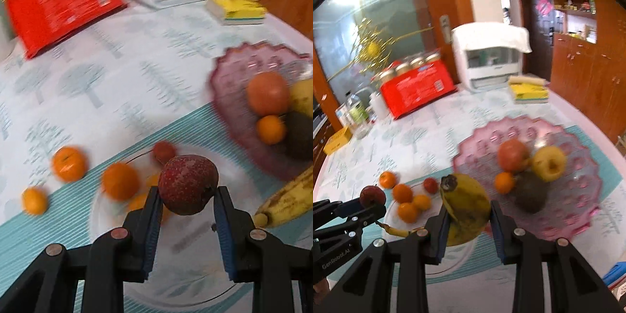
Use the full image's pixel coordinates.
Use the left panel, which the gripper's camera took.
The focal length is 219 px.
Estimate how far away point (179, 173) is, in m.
0.102
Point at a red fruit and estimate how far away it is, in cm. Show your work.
Position in the image: (188, 185)
Edges: (180, 215), (195, 155)
Size in pixels = √((195 − 180)² + (215 − 155)²) = 62 px
Real size ≈ 3.1 cm
Depth = focal length × real size ÷ size in pixels = 219 × 3.1 ÷ 62 = 10.9 cm
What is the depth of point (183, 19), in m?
0.489
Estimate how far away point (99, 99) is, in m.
0.322
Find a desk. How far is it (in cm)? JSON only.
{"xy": [115, 68], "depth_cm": 36.6}
